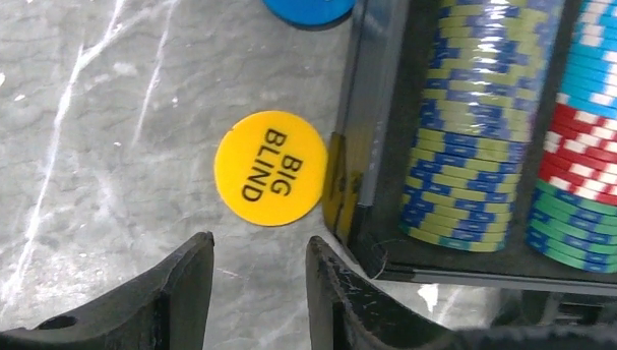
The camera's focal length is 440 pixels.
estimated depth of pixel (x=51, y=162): 0.171 meters
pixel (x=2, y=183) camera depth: 0.168 meters
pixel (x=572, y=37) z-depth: 0.160 meters
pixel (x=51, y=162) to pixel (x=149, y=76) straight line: 0.053 meters
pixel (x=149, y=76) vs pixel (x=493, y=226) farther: pixel (x=149, y=76)
